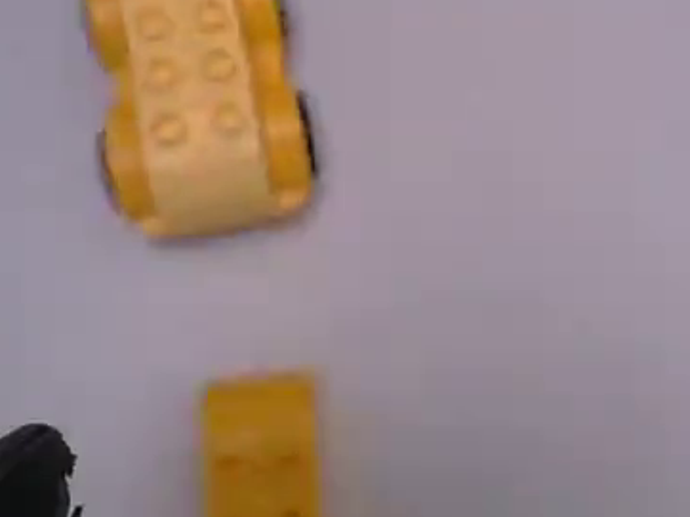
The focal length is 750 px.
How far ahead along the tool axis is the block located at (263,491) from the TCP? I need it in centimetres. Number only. 8.0
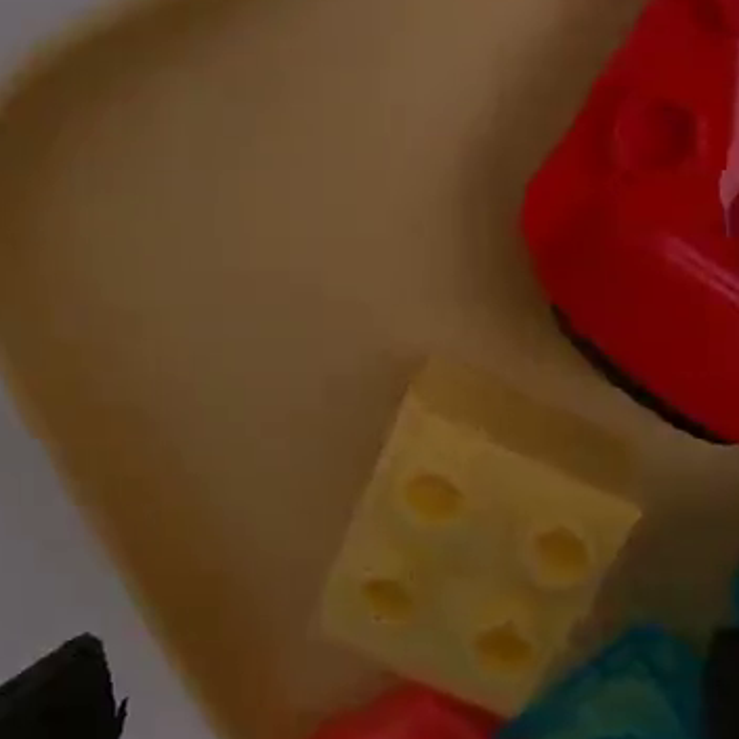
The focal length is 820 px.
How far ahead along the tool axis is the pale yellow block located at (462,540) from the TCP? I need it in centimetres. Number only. 1.9
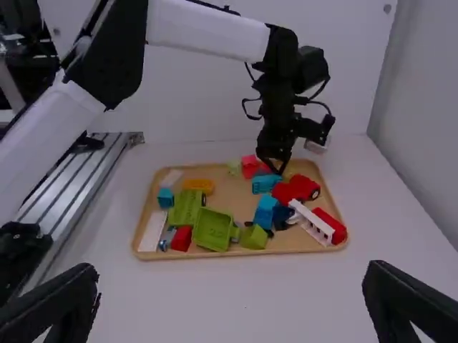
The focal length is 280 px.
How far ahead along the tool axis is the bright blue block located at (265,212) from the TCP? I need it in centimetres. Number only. 36.2
